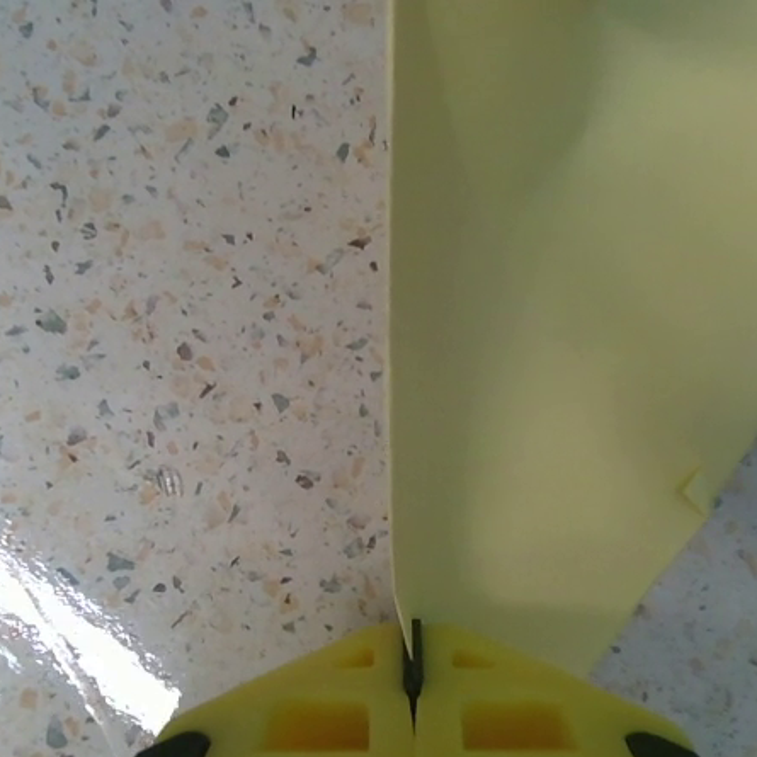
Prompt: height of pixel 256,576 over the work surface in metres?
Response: Approximately 0.000 m

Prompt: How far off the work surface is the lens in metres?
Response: Approximately 0.103 m

